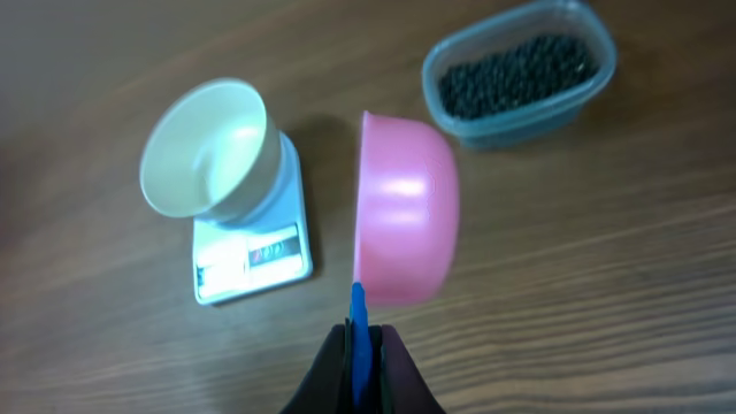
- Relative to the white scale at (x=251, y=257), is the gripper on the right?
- Yes
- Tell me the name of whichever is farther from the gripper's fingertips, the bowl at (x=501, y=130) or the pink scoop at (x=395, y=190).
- The bowl
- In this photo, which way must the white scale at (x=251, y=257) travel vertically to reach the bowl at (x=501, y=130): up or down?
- Up
